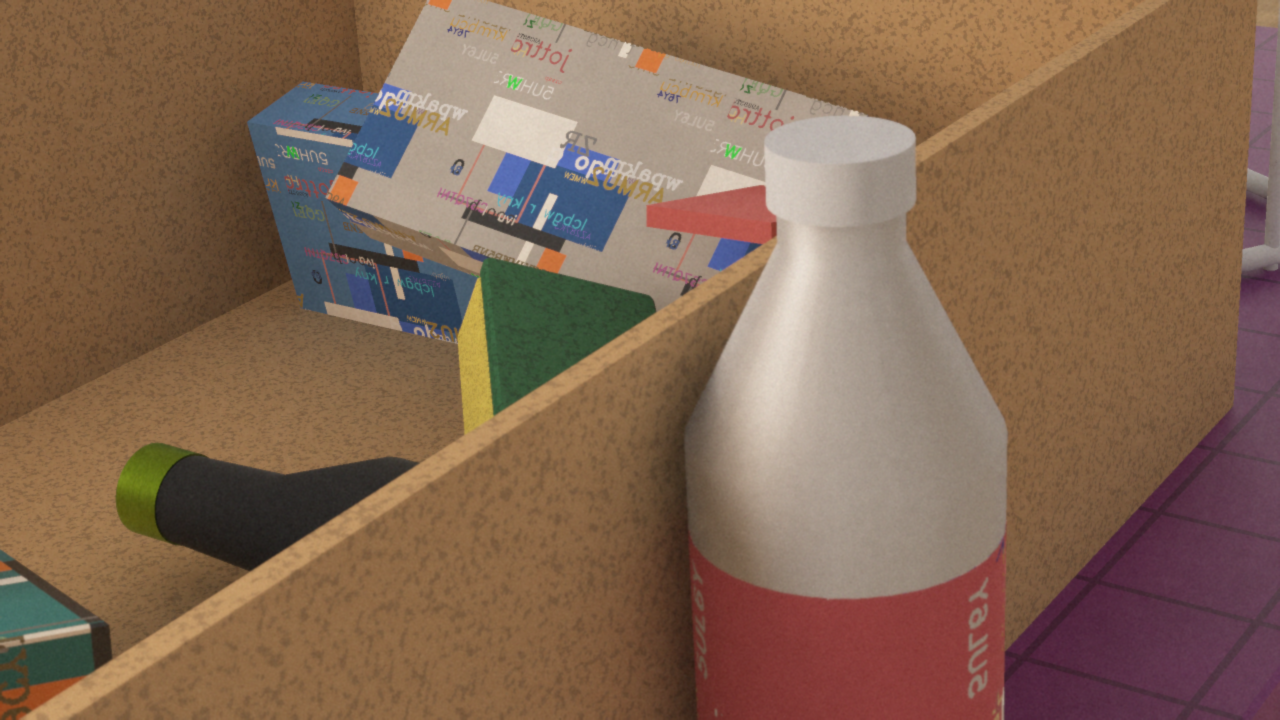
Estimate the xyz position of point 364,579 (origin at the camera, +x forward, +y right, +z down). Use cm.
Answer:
(40.2, -4.9, 3.9)

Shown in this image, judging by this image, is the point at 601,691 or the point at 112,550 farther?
the point at 112,550

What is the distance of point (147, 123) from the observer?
88.1 centimetres

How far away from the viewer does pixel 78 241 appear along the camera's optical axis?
0.862 m

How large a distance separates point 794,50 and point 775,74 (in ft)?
0.045

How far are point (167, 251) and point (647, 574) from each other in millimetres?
468

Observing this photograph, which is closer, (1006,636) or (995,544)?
(995,544)

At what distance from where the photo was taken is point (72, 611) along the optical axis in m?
0.499

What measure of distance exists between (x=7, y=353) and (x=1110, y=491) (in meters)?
0.408

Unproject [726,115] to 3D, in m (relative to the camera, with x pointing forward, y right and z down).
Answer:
(0.751, 0.029, -0.081)

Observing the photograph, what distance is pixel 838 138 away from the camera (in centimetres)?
44.9

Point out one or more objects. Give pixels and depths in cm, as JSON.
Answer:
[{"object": "box", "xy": [555, 150], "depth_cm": 76.9}]

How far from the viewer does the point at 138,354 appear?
2.952 feet

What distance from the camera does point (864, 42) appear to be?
0.836 metres

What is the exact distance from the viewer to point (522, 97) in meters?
0.781

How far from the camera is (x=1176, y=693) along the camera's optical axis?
0.644 m

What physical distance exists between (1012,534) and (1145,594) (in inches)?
2.54
